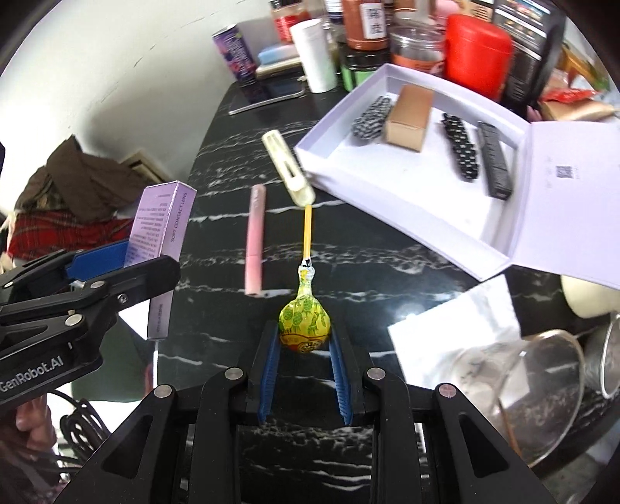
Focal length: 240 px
- Guess how far the spot at (x=476, y=312) is from the lens. Roughly is fine. Say it as you would aloud.
- eighteen centimetres
- How far from the camera would you say the spot at (x=140, y=136) is? Roughly is fine. Say it as you would aloud.
- fifty-six centimetres
- Guess how far the spot at (x=339, y=268) is from the lens. Roughly is fine. Say it as you would aloud.
- twenty-three centimetres
- The spot at (x=484, y=158): less than 10 centimetres from camera? (yes/no)
- no
- How much farther away does the spot at (x=264, y=80) sit than the spot at (x=486, y=271)? Roughly is fine. Say it as you would aloud.
- twenty-one centimetres
- Is the spot at (x=203, y=200) more than 67 centimetres from where the picture was taken? (yes/no)
- no
